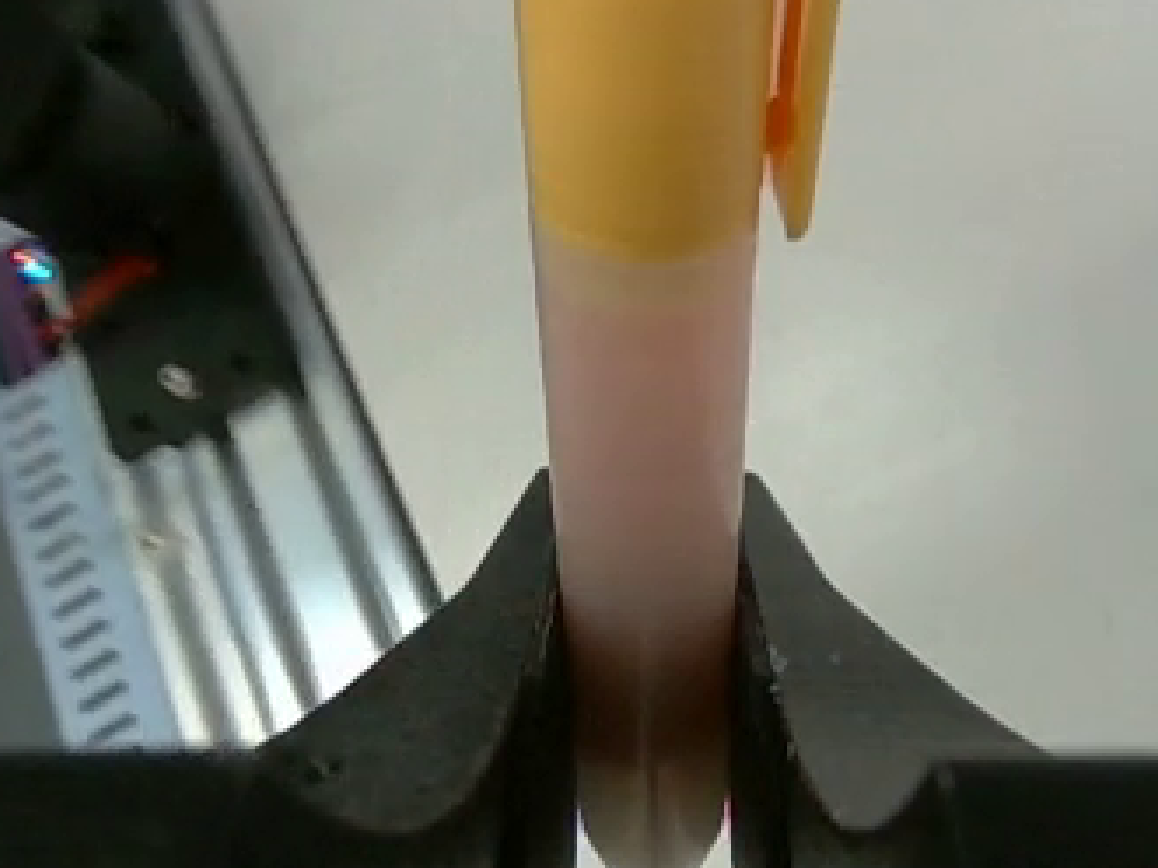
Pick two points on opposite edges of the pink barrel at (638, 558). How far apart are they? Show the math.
Actual size ~ 1.4 cm
Edge pixels: (558, 558), (736, 558)
Size in pixels = 736 - 558 = 178 px
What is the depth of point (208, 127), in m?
0.485
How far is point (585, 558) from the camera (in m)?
0.102
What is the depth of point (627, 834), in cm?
12.0
